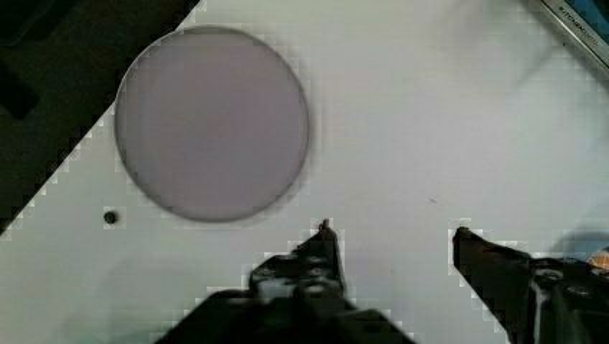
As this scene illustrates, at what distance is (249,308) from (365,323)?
0.029 meters

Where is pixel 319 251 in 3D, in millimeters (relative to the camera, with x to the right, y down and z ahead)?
(3, 27, 139)

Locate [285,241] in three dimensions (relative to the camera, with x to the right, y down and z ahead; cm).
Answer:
(-2.9, 8.1, 48.4)

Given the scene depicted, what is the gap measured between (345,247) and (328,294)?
388 millimetres

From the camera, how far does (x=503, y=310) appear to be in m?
0.145

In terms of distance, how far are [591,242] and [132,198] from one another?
1.698 feet

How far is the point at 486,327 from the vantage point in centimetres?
50.0

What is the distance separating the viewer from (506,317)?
5.61 inches

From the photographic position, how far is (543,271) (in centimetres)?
12.8

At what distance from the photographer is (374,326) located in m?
0.084

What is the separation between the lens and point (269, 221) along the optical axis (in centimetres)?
48.3

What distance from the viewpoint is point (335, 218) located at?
1.605 feet

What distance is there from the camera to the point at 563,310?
0.364 ft
